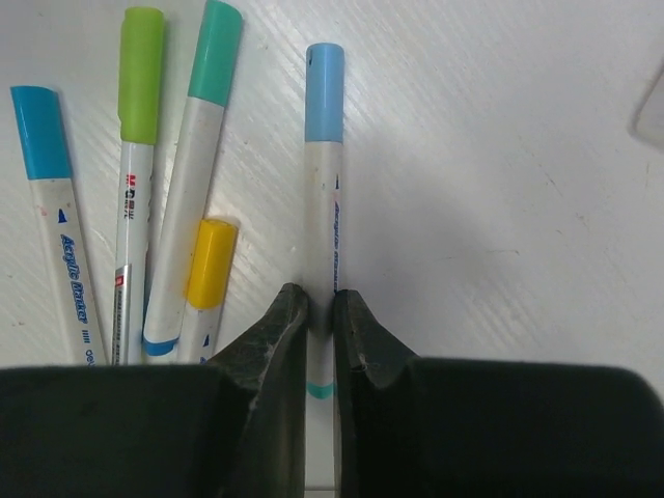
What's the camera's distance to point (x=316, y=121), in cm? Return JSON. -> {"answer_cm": 13.1}
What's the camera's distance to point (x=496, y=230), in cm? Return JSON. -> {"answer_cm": 14.7}
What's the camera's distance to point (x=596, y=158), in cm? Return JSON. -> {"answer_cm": 14.1}
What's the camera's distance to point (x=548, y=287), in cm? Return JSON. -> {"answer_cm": 15.1}
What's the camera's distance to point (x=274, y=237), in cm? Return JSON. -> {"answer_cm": 14.8}
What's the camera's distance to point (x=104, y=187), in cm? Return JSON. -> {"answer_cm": 14.4}
